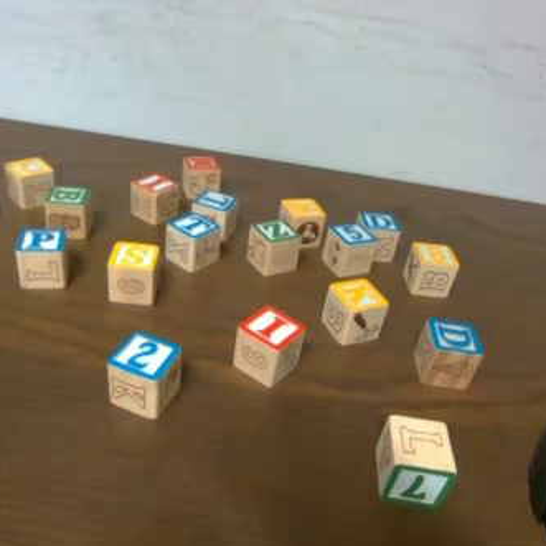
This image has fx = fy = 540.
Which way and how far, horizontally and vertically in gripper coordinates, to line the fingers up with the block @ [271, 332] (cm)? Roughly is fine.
Right: 1 cm, then down: 8 cm.
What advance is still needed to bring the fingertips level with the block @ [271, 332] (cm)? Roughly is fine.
Roughly 20 cm.
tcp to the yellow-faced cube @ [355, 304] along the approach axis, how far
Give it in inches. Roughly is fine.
Roughly 9 in.
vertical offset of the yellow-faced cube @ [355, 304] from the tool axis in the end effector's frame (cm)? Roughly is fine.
Down: 8 cm.
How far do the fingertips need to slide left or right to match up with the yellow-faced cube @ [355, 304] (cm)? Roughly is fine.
Right: 6 cm.
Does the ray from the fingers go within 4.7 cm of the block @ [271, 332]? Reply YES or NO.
NO.
